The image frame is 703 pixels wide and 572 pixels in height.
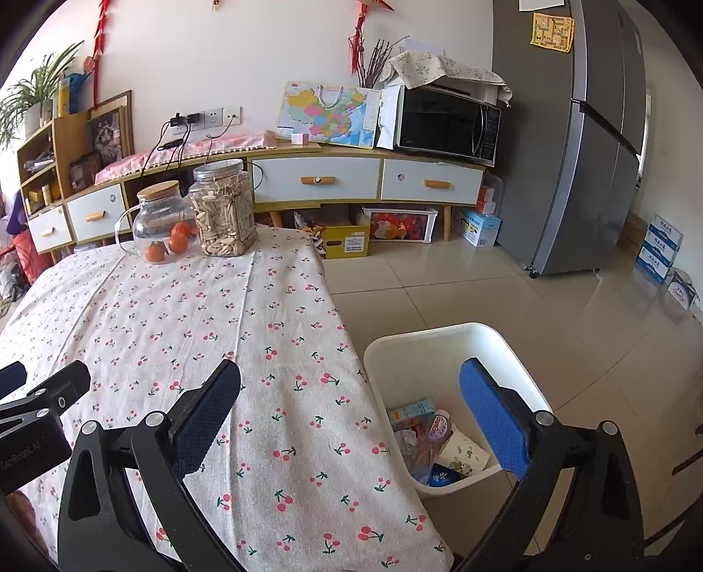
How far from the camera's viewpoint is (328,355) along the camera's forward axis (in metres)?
0.279

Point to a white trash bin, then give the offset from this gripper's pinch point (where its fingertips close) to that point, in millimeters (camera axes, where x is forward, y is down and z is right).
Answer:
(497, 348), offset (246, 59, 227)

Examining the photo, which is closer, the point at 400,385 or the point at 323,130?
the point at 400,385

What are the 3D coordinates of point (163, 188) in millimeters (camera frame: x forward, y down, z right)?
(356, -167, -320)

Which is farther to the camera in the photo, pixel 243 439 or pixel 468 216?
pixel 468 216

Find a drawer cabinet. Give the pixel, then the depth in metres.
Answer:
(317, 181), 0.937 metres

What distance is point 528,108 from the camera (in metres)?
0.812

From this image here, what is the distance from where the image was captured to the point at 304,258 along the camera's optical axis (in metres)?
0.439

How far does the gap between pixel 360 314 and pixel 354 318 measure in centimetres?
2.5

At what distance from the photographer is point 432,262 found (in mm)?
1086

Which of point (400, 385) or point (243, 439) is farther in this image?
point (400, 385)

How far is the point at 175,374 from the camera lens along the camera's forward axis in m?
0.230

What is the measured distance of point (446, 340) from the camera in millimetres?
395

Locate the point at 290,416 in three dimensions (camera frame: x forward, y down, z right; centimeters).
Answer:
(21.6, 11.4, -5.4)

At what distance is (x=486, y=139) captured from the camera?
0.901 m

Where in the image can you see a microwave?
(444, 123)

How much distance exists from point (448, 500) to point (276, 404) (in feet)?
1.382

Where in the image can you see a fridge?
[571, 141]

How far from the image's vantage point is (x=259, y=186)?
0.899m

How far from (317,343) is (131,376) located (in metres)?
0.224

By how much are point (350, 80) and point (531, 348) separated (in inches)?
49.37
